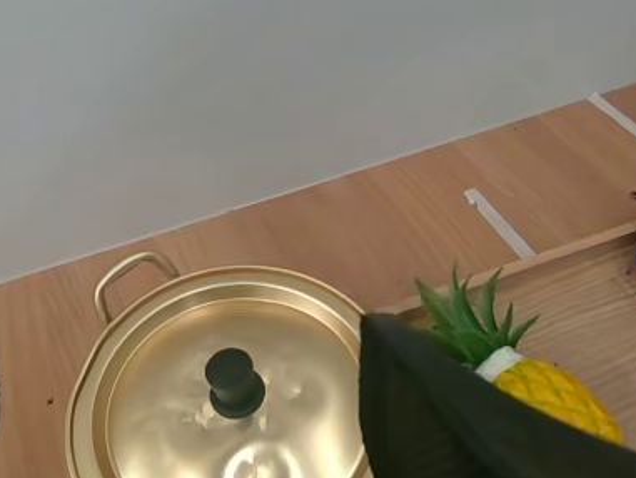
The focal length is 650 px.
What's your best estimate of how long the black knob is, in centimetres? around 3.1 centimetres
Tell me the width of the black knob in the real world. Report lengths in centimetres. around 2.2 centimetres
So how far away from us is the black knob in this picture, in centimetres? around 28.9 centimetres
